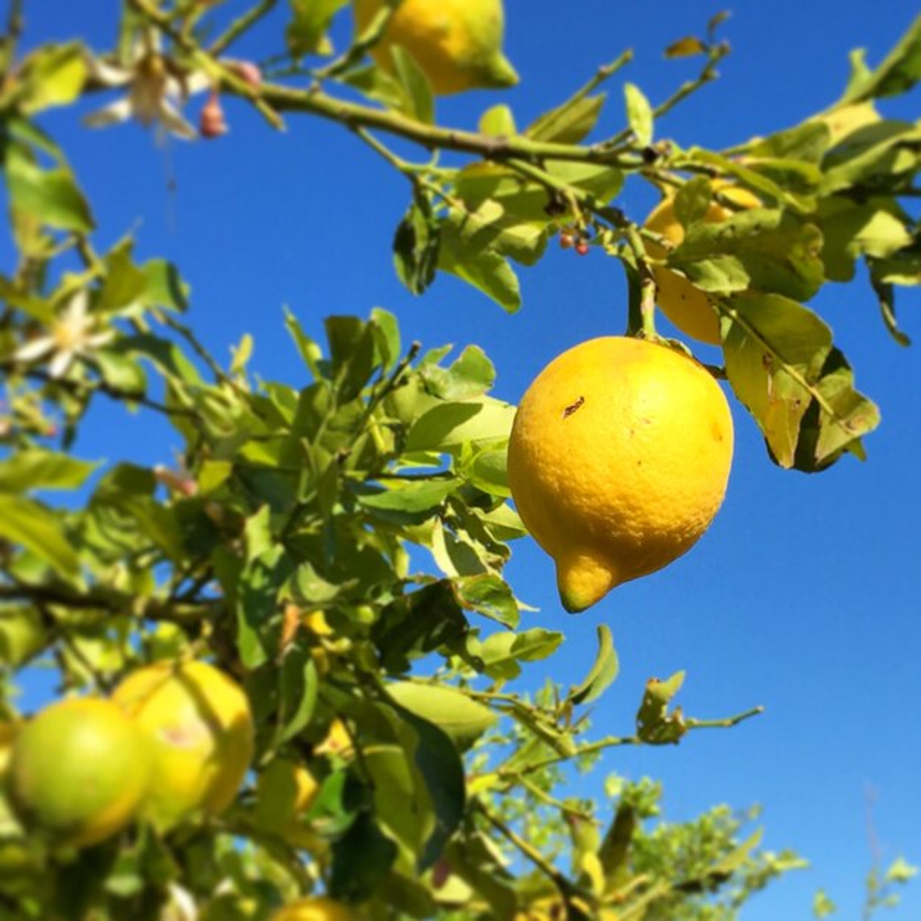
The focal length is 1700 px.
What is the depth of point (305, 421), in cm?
70.0
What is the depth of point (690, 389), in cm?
68.5
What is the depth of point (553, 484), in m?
0.68
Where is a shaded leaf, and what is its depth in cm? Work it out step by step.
Position in the image: (445, 709)
Edge pixels: (389, 684), (487, 729)
Span in the image = sqrt((487 - 389)**2 + (729 - 684)**2) = 108 px
Physical span ~ 4.4 cm
Distance = focal length * physical span / span in the image = 1700 * 4.4 / 108 = 69.3 cm
